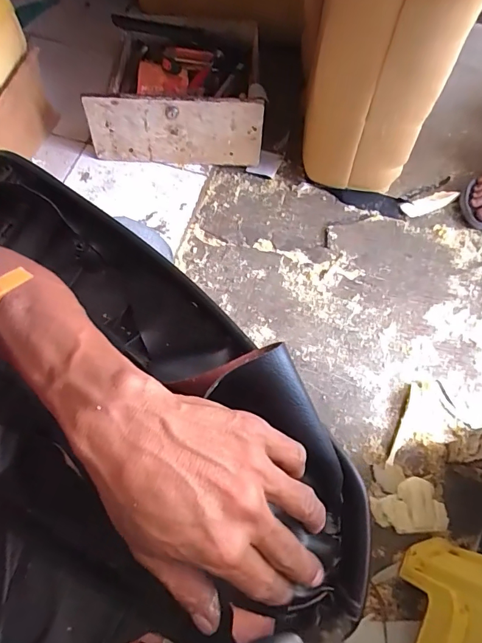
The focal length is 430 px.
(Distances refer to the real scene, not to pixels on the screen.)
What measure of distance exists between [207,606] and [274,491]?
8.0 cm

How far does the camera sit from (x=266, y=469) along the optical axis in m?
0.24

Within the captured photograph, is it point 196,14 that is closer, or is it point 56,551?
point 56,551

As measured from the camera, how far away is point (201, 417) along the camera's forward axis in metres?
0.25

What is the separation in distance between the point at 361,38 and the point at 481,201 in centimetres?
41.4

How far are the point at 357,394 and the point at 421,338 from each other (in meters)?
0.17

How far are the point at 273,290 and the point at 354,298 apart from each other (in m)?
0.16

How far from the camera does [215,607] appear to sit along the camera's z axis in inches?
9.99

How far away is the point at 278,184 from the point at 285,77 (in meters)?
0.45

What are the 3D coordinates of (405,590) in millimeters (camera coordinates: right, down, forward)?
(246, 401, 651)

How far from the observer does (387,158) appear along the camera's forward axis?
2.704 feet

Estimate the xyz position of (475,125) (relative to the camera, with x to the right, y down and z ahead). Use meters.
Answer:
(0.621, -0.521, 1.150)

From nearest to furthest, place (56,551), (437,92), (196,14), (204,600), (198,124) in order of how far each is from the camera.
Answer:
1. (204,600)
2. (56,551)
3. (437,92)
4. (198,124)
5. (196,14)

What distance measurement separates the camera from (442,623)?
515mm

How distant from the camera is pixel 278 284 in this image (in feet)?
2.80

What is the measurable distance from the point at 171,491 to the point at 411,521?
23.52 inches

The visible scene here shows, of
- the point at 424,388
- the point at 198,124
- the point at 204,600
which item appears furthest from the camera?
the point at 198,124

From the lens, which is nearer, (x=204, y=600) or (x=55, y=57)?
(x=204, y=600)

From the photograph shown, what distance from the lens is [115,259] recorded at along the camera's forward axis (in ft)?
1.45

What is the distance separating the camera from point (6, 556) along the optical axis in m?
0.43

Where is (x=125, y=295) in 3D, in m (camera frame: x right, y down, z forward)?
(-0.118, -0.027, 0.441)

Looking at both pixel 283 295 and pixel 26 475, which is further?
pixel 283 295

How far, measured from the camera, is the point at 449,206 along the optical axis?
3.098ft
